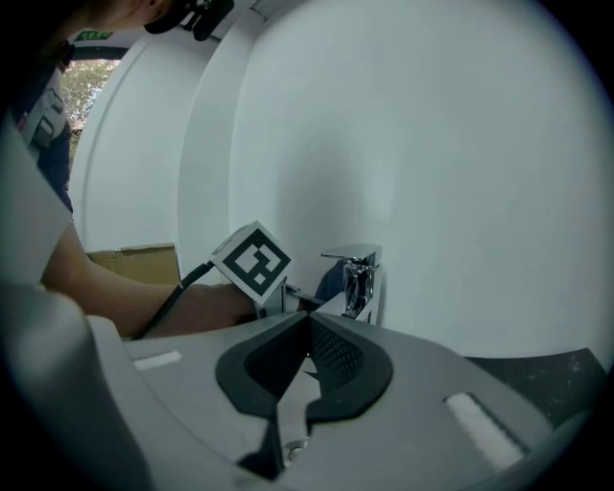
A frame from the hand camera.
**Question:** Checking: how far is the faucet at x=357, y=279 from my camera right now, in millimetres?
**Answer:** 173 millimetres.

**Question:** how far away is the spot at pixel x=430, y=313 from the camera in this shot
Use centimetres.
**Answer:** 17.4 centimetres.

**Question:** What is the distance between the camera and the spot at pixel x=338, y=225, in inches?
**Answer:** 10.6 inches.

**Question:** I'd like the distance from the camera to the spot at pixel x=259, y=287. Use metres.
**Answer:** 0.135 metres.

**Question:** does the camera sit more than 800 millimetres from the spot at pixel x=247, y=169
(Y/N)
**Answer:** N.

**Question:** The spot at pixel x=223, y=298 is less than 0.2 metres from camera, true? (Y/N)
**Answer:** Y.

